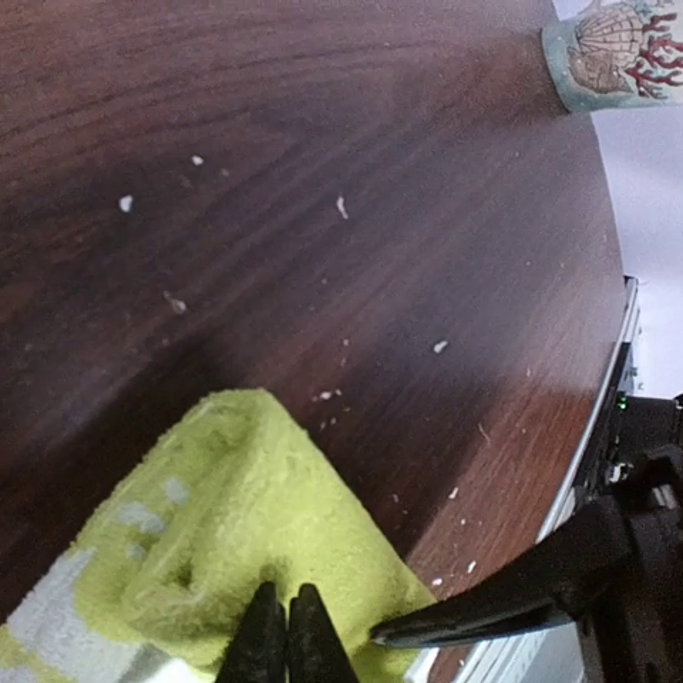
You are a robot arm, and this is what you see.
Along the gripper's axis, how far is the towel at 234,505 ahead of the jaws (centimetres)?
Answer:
0.5 cm
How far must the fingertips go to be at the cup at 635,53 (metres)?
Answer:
0.368 m
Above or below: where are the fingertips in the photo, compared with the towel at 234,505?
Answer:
below
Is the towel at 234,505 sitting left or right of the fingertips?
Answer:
left
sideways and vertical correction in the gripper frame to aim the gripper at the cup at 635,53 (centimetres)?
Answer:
right by 23.3 cm; up by 18.2 cm
